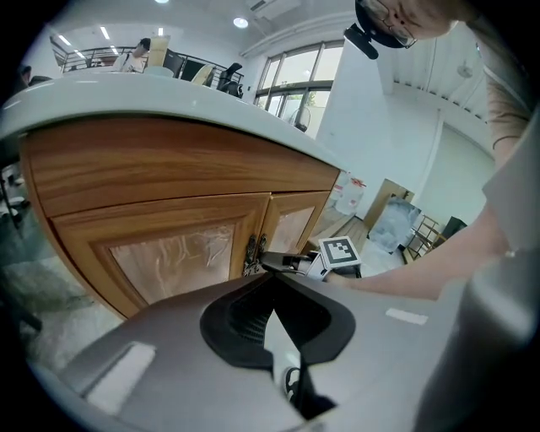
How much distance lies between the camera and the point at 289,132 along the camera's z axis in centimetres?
13.4

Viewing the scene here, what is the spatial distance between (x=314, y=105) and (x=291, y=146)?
3970 millimetres

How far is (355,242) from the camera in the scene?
132.8 centimetres

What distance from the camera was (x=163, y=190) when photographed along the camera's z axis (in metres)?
0.096

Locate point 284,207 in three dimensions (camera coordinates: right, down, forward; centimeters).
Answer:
(2.6, -1.2, 25.4)

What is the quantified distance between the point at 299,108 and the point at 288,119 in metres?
0.460

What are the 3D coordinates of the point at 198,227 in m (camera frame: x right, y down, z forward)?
(-0.090, 0.017, 0.145)

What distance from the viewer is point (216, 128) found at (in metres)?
0.098

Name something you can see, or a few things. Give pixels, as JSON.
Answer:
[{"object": "counter", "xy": [170, 100]}]

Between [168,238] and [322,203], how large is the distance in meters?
0.403

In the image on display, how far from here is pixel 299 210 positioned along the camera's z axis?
304 mm

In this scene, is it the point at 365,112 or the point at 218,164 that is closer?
the point at 218,164

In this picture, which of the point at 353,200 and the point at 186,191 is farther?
the point at 353,200

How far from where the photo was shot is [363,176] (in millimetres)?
2081

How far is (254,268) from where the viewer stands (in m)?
0.273

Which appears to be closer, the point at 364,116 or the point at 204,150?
the point at 204,150

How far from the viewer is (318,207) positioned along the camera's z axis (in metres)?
0.390

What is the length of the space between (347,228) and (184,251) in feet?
6.125
